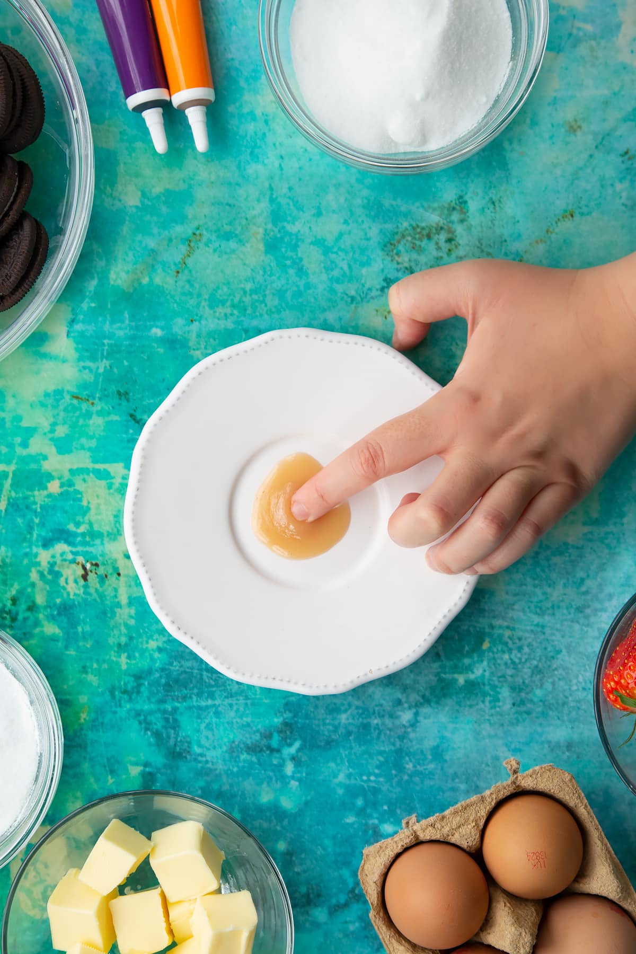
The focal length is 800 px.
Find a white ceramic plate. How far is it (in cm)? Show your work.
Pixel: (215, 515)
Edge pixels: (244, 343), (321, 692)
Size in pixels = √((321 − 244)² + (692 − 343)²) = 357 px
True size ≈ 15.4 cm
Distance from the camera = focal length × true size ÷ size in pixels = 800 × 15.4 ÷ 357 = 34.5 cm
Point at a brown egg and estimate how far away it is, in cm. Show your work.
Pixel: (436, 895)
Edge pixels: (407, 849), (465, 943)
Size in pixels = √((465 − 407)² + (943 − 849)²) = 110 px
True size ≈ 4.4 cm
Distance from the camera = focal length × true size ÷ size in pixels = 800 × 4.4 ÷ 110 = 32.0 cm
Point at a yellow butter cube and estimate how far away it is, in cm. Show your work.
Pixel: (114, 857)
Edge pixels: (90, 886), (135, 832)
Size in pixels = √((135 − 90)² + (886 − 832)²) = 70 px
True size ≈ 3.0 cm
Distance from the camera = focal length × true size ÷ size in pixels = 800 × 3.0 ÷ 70 = 34.3 cm
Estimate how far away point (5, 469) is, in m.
0.357
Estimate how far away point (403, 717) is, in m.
0.365
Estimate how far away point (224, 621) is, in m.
0.344
